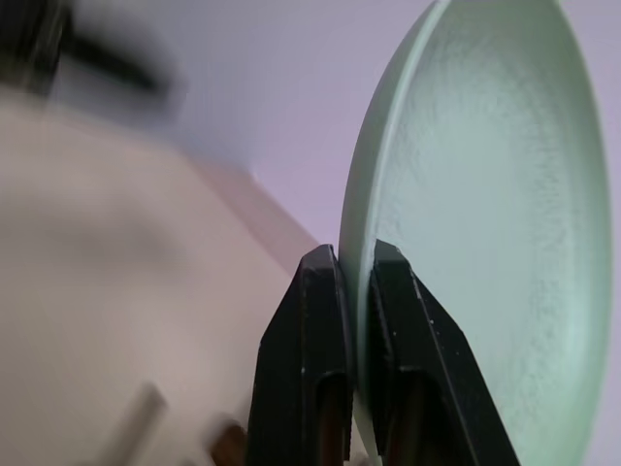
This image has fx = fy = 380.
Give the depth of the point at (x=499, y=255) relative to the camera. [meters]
Looks like 0.166 meters.

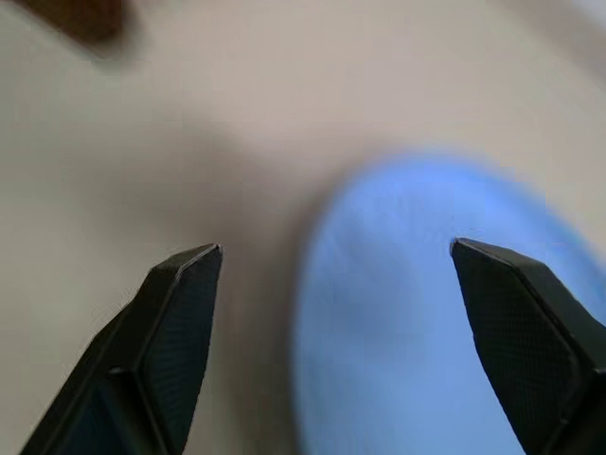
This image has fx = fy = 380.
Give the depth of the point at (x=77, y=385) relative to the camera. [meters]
Looks like 0.057 meters.

